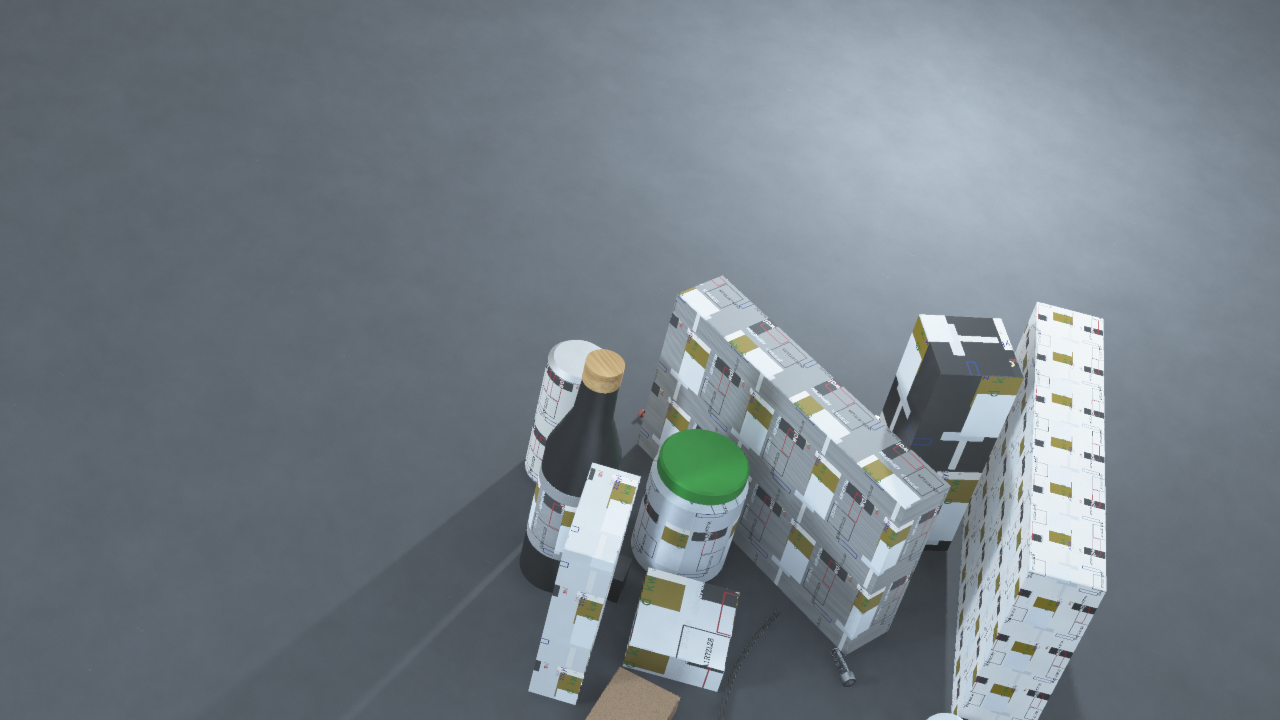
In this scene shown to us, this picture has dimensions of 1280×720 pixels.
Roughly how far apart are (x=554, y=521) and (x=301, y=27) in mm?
796

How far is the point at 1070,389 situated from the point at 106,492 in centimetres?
78.3

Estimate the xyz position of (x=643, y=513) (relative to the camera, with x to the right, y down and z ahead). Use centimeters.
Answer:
(0.3, 12.5, 162.9)

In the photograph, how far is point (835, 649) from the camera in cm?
162.0

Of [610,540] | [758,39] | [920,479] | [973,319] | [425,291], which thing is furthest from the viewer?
[758,39]

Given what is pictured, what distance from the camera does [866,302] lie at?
1970mm

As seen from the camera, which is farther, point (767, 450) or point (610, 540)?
point (767, 450)

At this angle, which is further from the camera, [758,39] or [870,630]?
[758,39]

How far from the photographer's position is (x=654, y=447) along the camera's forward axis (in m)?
1.744

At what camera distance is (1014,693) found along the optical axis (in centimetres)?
154.8

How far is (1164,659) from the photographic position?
1695mm

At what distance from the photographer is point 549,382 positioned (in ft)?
5.346

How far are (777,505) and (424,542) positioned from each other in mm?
291

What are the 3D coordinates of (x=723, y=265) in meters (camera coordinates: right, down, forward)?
(0.082, -0.093, 1.969)

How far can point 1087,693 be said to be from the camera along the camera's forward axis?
1.650 metres

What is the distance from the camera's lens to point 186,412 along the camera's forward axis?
5.534 feet

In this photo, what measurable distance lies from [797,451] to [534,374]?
31.3cm
